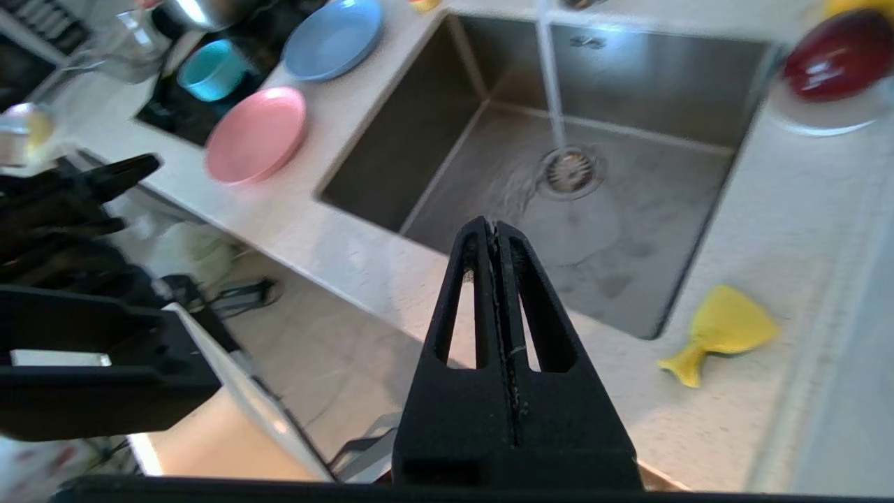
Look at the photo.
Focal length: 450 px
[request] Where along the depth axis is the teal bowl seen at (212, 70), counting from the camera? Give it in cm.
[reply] 92.8 cm from the camera.
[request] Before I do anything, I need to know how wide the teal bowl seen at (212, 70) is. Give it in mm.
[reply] Approximately 125 mm.
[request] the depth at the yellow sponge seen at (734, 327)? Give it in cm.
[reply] Close to 39.8 cm.
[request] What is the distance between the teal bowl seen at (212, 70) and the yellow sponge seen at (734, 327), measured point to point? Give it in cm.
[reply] Looks like 101.9 cm.
